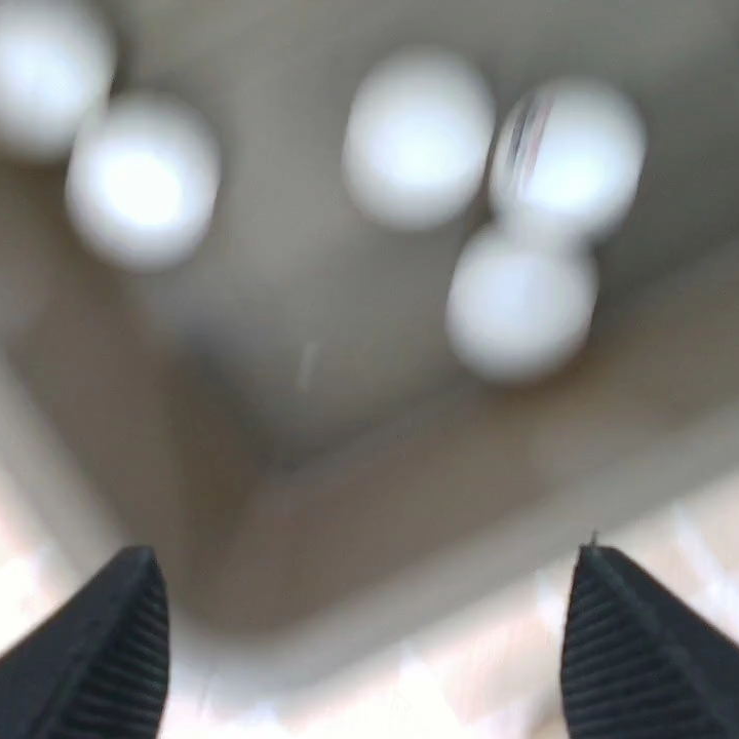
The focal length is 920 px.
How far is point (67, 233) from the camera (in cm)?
23.7
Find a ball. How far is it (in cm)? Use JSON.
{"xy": [419, 131], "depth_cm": 23.9}
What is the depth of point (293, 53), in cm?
27.5
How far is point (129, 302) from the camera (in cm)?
25.3
